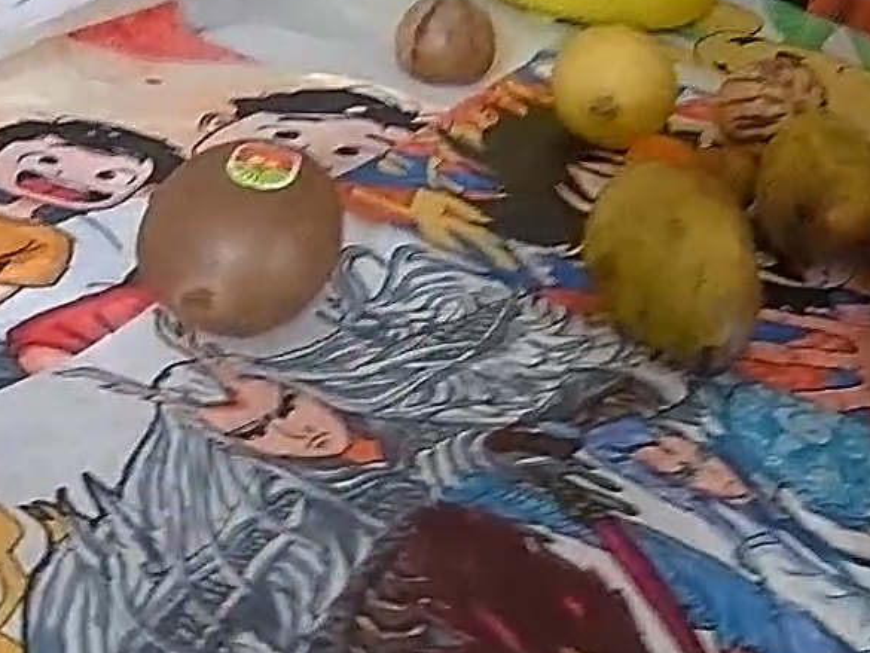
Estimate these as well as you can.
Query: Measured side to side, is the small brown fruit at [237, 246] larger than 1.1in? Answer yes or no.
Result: yes
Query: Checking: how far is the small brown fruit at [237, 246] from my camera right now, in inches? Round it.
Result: 11
